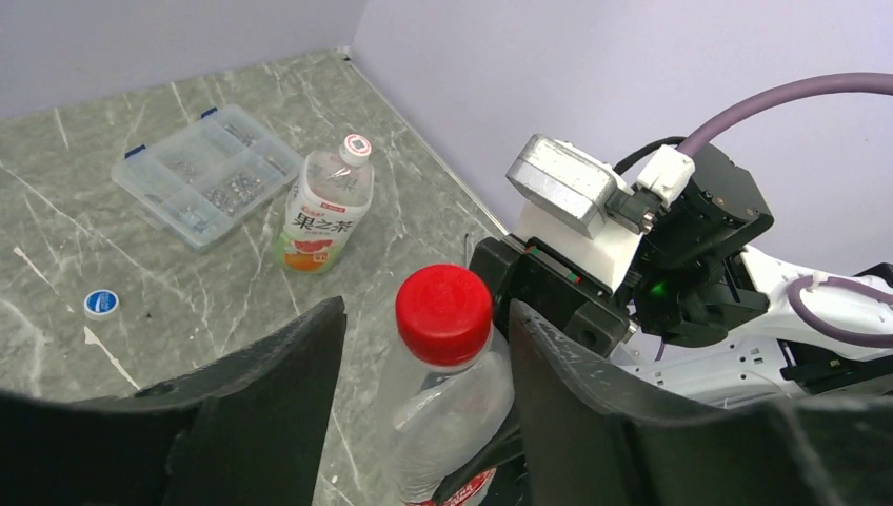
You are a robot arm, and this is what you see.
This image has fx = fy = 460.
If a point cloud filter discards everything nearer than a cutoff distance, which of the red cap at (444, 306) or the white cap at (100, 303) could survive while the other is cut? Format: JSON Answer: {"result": "the white cap"}
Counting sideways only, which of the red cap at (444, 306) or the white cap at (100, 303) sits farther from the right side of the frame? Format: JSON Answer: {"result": "the white cap"}
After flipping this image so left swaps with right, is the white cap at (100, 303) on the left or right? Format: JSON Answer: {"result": "right"}
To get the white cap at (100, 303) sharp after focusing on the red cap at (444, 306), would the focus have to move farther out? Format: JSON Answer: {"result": "yes"}
